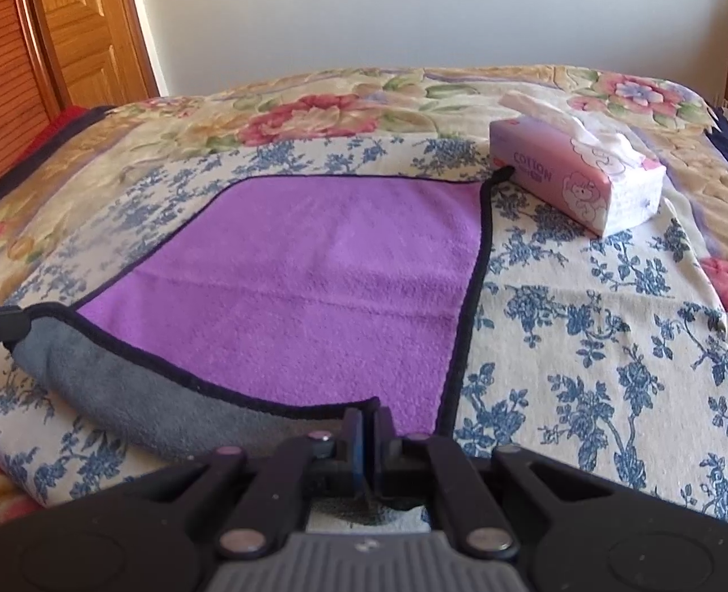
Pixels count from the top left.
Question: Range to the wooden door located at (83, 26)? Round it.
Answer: 116 centimeters.

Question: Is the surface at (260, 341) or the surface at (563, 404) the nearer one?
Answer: The surface at (563, 404).

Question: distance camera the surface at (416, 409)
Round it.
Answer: 20 centimeters.

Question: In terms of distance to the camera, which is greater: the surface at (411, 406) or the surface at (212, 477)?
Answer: The surface at (411, 406).

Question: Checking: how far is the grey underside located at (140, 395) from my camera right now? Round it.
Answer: 20 centimeters.

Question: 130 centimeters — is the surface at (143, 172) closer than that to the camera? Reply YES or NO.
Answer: YES.

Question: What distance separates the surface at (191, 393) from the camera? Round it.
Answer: 21 centimeters.

